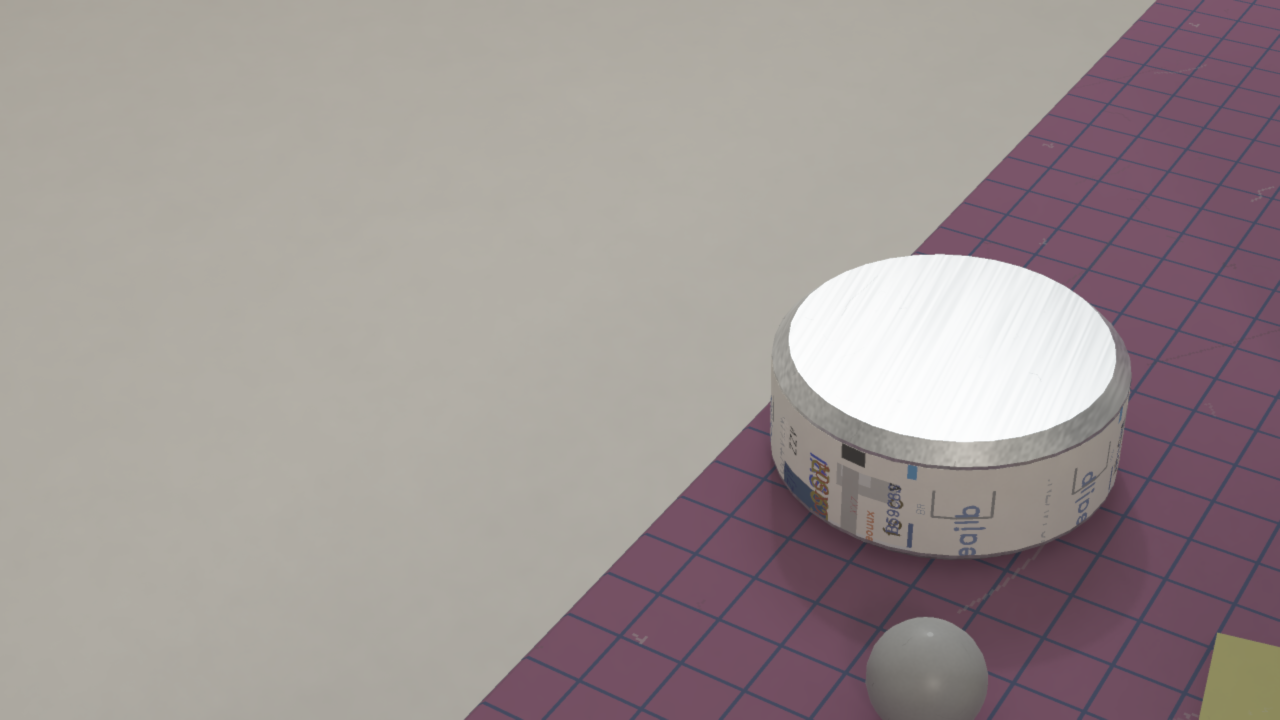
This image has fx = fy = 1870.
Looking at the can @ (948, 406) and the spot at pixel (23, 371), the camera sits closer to the can @ (948, 406).
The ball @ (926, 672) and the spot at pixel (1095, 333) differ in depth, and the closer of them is the ball @ (926, 672).
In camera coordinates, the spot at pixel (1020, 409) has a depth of 42.3 cm.
